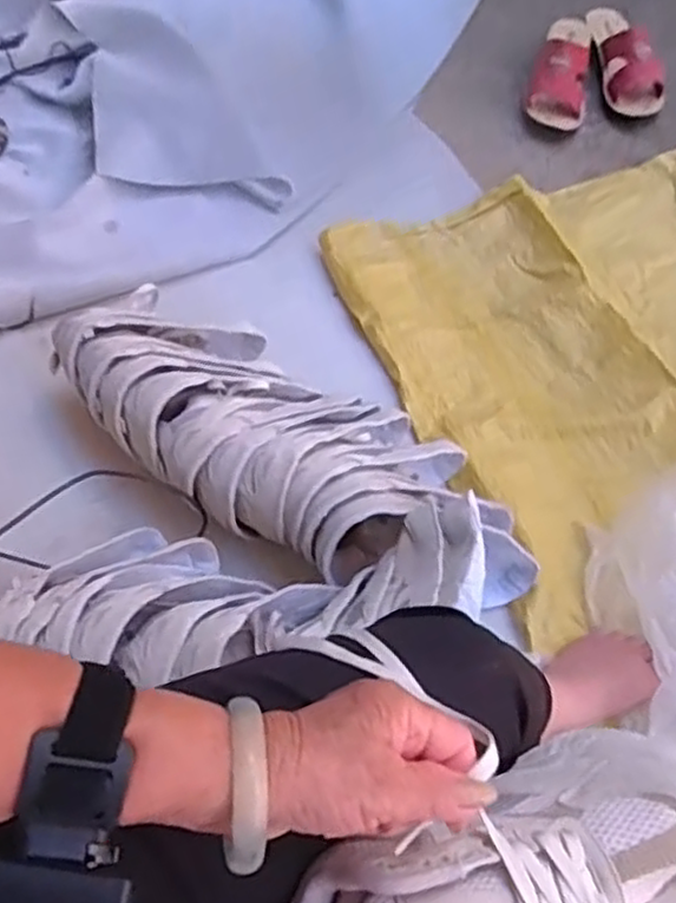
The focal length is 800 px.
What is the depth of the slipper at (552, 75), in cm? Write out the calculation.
Edges: (567, 17), (555, 131)
Real span parallel to the image plane ~ 16.8 cm
Span in pixels = sqrt((567 - 555)**2 + (131 - 17)**2) = 115 px
Distance = focal length * real span / span in pixels = 800 * 16.8 / 115 = 116.9 cm
